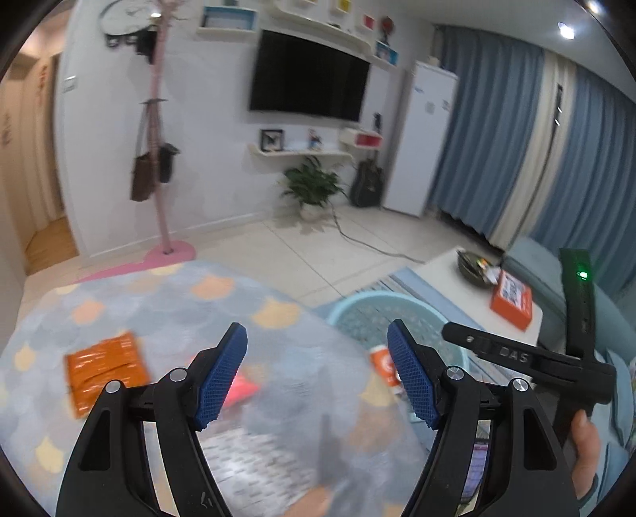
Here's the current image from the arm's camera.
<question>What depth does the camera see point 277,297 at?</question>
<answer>303 mm</answer>
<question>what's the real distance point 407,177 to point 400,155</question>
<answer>254 mm</answer>
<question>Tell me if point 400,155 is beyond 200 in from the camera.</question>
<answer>no</answer>
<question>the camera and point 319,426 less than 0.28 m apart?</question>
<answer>yes</answer>
